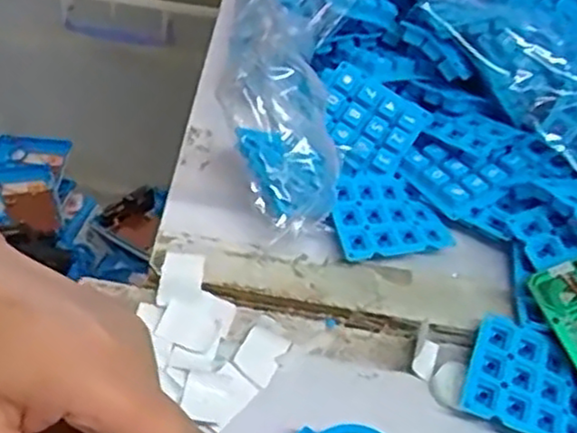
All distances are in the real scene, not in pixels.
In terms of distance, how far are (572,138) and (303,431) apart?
0.211 metres

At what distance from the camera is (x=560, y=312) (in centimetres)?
35.4

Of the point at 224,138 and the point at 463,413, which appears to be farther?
the point at 224,138

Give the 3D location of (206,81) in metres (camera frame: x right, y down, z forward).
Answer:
(-0.056, -0.092, 0.483)

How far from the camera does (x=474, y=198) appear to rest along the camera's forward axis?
394 millimetres

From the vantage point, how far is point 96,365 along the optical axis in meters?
0.214

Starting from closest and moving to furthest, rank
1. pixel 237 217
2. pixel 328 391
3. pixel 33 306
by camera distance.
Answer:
pixel 33 306 < pixel 328 391 < pixel 237 217

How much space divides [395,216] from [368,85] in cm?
7.8

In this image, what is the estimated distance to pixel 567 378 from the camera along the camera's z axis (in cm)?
35.2

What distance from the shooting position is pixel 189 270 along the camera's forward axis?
1.185 feet

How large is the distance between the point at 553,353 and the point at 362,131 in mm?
149

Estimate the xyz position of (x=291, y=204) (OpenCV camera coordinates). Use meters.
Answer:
(0.001, -0.006, 0.359)

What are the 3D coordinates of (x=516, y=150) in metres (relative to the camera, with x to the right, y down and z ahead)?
(0.123, -0.036, 0.409)

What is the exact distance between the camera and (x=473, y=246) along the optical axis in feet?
1.310

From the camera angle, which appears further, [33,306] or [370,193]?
[370,193]

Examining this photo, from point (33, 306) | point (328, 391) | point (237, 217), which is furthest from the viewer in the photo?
point (237, 217)

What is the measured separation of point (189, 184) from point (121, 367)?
196 mm

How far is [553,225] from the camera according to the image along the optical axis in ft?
1.262

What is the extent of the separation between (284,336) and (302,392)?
31mm

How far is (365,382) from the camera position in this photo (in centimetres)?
35.1

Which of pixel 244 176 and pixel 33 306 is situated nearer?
pixel 33 306

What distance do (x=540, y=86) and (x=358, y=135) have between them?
9.7 centimetres

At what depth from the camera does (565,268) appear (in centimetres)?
36.4
